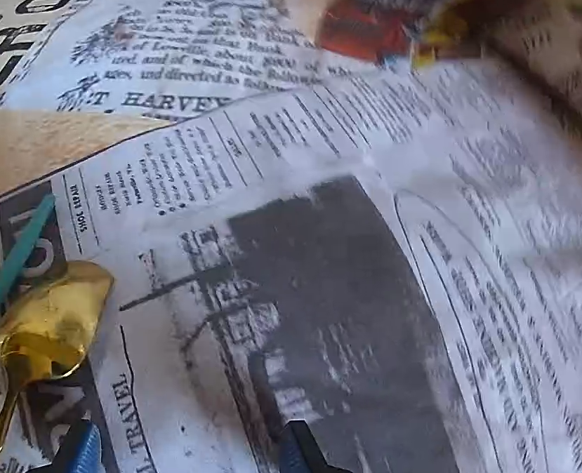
How far back from the lens is the gold spoon at [53, 318]?
Options: 122 mm | 75 mm
=> 122 mm
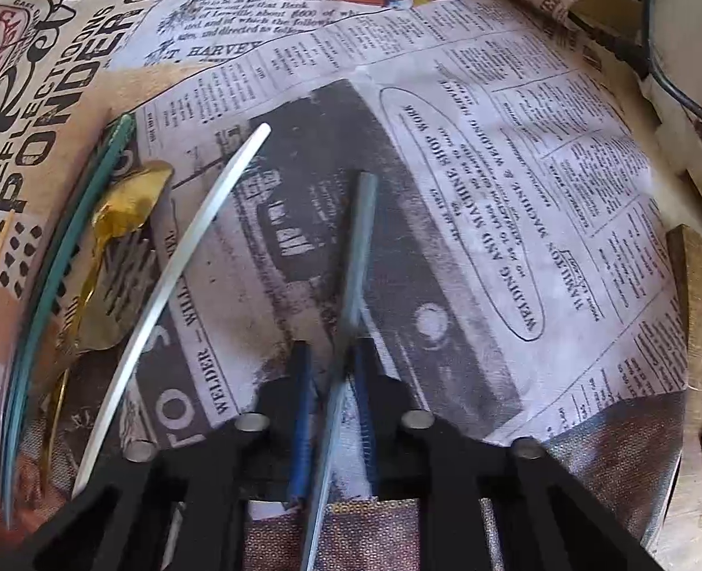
How far back from the lens is the grey chopstick at [357, 253]?
Options: 200 mm | 135 mm | 91 mm
=> 135 mm
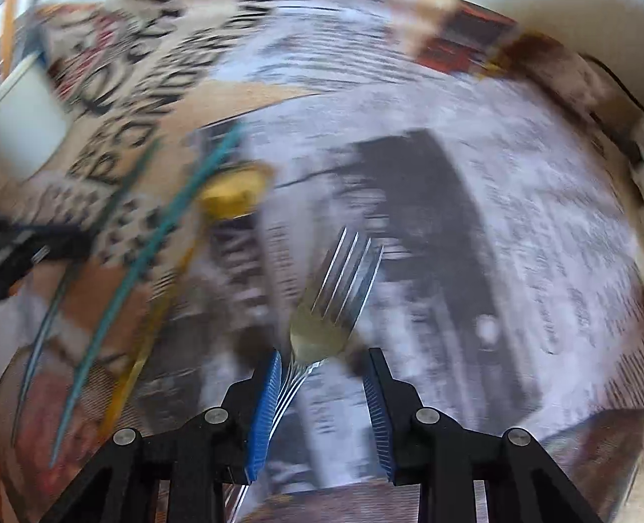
How far back from the lens is the teal chopstick at [144, 257]?
Options: 16 mm | 67 mm | 33 mm | 139 mm
=> 139 mm
